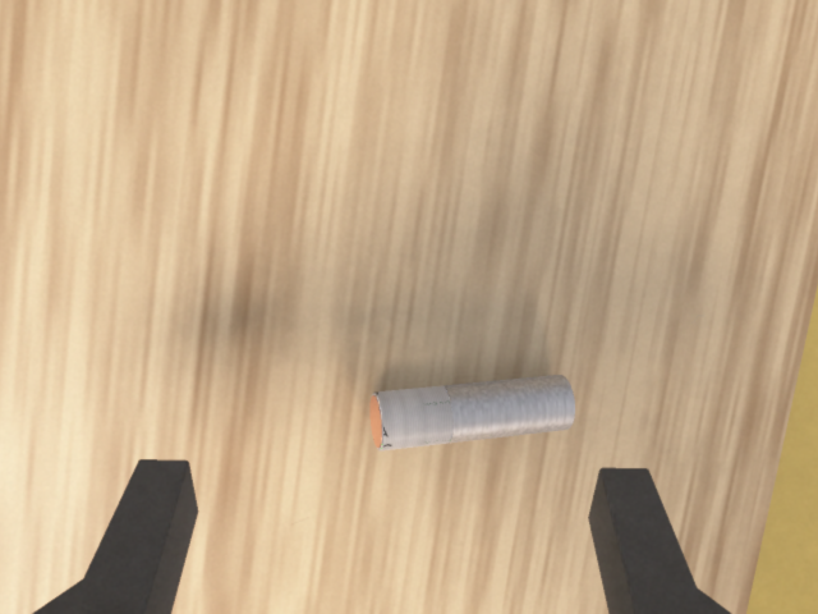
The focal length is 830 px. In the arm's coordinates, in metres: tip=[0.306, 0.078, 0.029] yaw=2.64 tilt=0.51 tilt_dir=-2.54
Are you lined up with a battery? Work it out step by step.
Battery: at (470, 411)
Going straight down, the gripper lands at: (342, 403)
Gap right in the picture ≈ 0.029 m
Gap up in the picture ≈ 0.001 m
Picture right, in the arm's axes = (cos(yaw), sin(yaw)) = (cos(2.64), sin(2.64)) = (-0.877, 0.481)
Picture up, in the arm's axes = (-sin(yaw), cos(yaw)) = (-0.481, -0.877)
Move = gap right × picture right + gap up × picture up = 0.029 × (-0.877, 0.481) + 0.001 × (-0.481, -0.877) = (-0.026, 0.013) m
Goal = tip + move = (0.306, 0.078) + (-0.026, 0.013) = (0.280, 0.091) m
Distance to move = √((-0.026)² + 0.013²) = 0.029 m
Lined up (within 0.02 m)? 0.029 ≥ 0.02, so no
